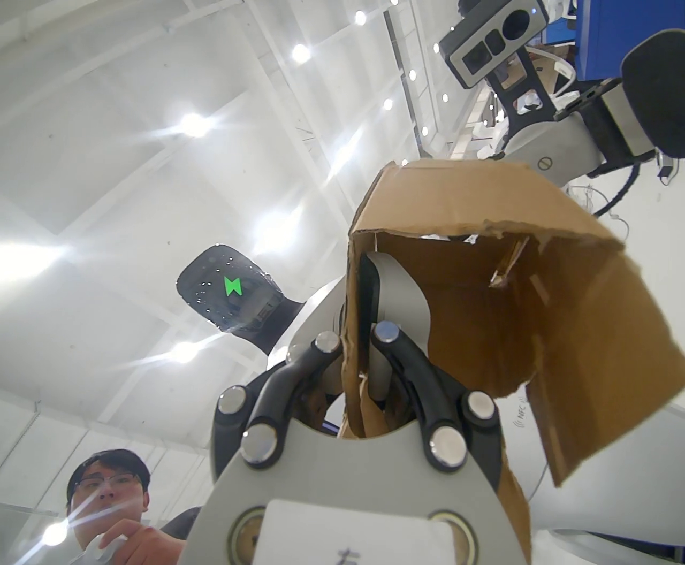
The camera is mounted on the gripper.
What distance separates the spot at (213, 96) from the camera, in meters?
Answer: 3.262 m
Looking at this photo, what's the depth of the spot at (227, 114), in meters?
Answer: 3.381 m
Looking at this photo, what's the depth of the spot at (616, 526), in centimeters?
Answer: 24.4 cm
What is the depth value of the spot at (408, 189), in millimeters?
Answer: 107 mm
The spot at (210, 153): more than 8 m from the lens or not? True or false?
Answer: false
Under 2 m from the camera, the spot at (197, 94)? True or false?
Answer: false
